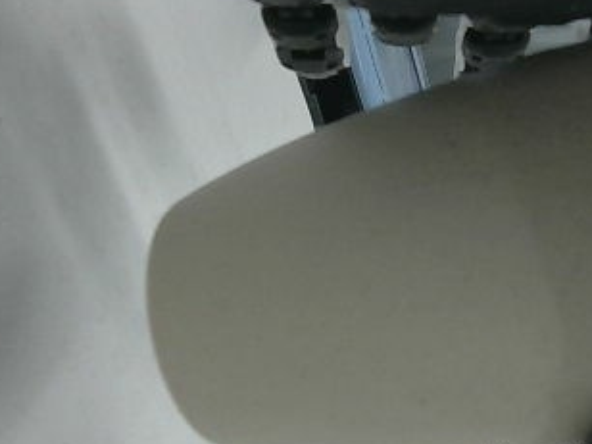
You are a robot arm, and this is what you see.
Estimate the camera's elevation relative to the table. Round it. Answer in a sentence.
It's 6 inches up.

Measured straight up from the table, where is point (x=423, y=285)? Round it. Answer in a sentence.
Its height is 5 inches.

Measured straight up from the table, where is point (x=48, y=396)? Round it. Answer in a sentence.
It's 0 inches up.

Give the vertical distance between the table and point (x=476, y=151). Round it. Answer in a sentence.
Its height is 5 inches.

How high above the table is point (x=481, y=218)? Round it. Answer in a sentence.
It's 5 inches up.

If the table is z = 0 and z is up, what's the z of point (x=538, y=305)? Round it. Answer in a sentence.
Its height is 5 inches.

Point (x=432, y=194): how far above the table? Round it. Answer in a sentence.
It's 5 inches up.

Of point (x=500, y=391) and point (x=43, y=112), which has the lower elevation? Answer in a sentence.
Point (x=43, y=112) is lower.

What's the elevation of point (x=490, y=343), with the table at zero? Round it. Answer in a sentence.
Its height is 5 inches.

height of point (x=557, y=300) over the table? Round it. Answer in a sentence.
Its height is 5 inches.

